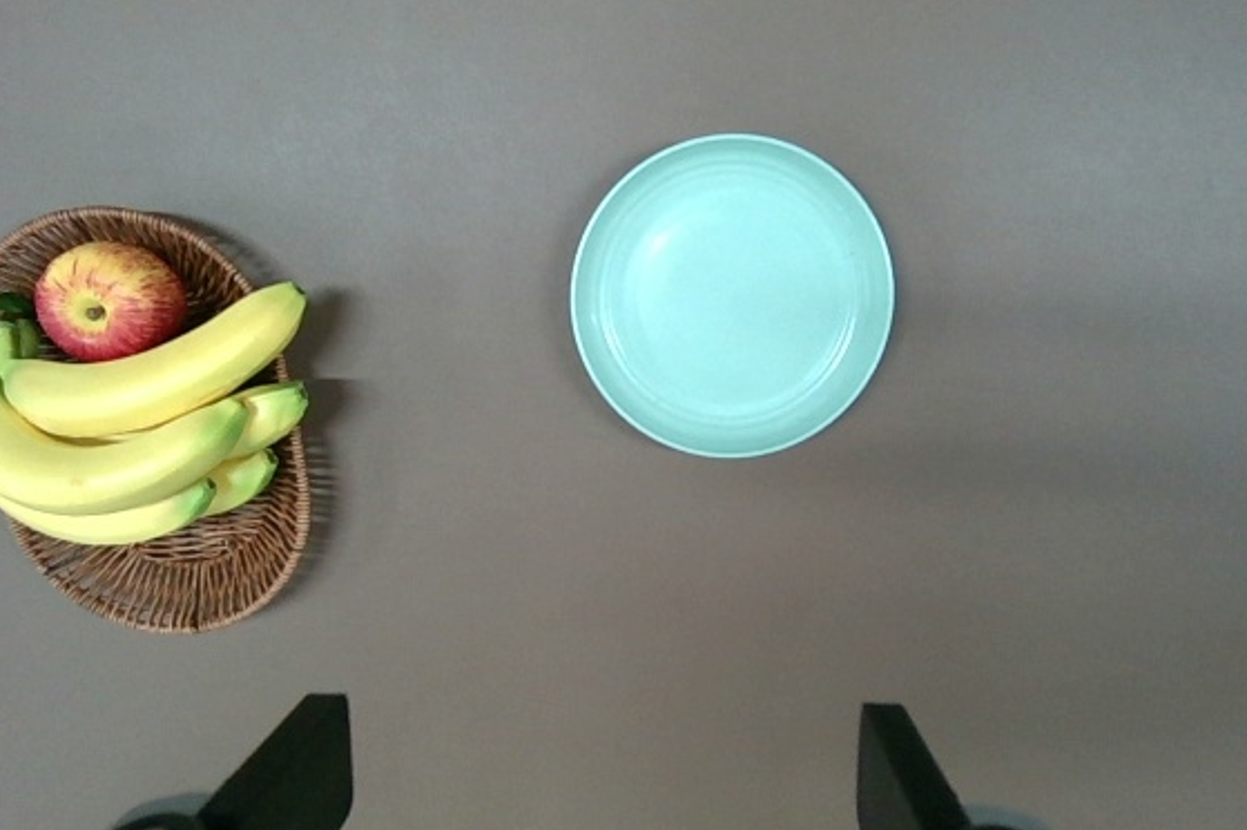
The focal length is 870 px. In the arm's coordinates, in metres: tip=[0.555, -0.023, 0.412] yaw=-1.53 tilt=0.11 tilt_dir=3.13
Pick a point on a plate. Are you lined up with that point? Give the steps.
Plate: pixel (730, 286)
Going straight down, the gripper lands at: (648, 400)
Gap right in the picture ≈ 0.054 m
Gap up in the picture ≈ 0.072 m
Picture right, in the arm's axes = (cos(yaw), sin(yaw)) = (cos(-1.53), sin(-1.53)) = (0.041, -0.999)
Picture up, in the arm's axes = (-sin(yaw), cos(yaw)) = (0.999, 0.041)
Move = gap right × picture right + gap up × picture up = 0.054 × (0.041, -0.999) + 0.072 × (0.999, 0.041) = (0.074, -0.051) m
Target = tip + move = (0.555, -0.023) + (0.074, -0.051) = (0.629, -0.074) m
Distance to move = √(0.074² + (-0.051)²) = 0.090 m
Lined up (within 0.02 m)? 0.090 ≥ 0.02, so no
